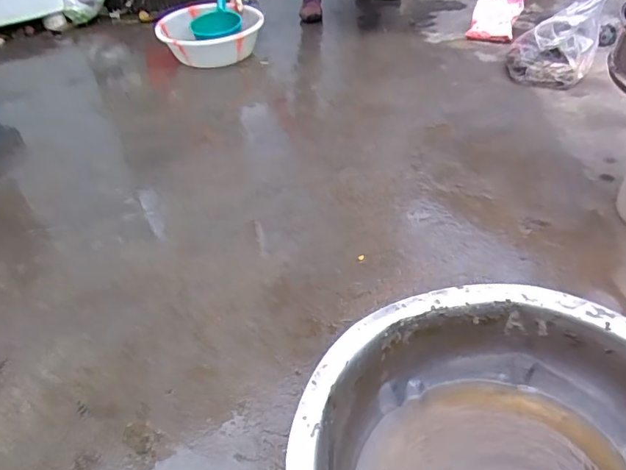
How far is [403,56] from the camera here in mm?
1580

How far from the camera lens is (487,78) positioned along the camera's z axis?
54.99 inches

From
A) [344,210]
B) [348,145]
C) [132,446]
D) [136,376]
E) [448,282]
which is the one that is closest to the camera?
[132,446]

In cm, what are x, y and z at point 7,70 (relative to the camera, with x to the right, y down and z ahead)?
(-105.5, -56.8, 173.8)

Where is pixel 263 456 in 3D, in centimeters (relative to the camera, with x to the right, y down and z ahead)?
(-6.1, 27.3, 59.1)

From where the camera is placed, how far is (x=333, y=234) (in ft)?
3.01

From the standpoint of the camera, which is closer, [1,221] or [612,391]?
[612,391]

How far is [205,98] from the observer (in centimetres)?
140.5

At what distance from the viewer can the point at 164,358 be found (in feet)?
2.36

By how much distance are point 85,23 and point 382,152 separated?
145.8 centimetres

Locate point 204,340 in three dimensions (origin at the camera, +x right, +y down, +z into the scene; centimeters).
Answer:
(-16.4, 16.0, 73.7)

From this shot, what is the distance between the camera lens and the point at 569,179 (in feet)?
3.21

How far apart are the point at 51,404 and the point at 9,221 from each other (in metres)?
0.49

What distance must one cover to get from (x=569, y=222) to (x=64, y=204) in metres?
1.01

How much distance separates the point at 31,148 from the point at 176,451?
0.96 metres

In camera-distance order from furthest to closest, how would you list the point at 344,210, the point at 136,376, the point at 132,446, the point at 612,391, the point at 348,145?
the point at 348,145 → the point at 344,210 → the point at 136,376 → the point at 132,446 → the point at 612,391

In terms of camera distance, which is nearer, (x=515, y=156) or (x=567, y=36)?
(x=515, y=156)

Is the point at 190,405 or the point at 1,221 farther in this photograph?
the point at 1,221

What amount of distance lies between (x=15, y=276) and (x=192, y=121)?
602 mm

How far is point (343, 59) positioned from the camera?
1608 millimetres

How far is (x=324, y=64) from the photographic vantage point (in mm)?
1551

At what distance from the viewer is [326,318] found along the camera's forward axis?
29.34 inches

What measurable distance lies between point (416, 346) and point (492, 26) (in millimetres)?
1405
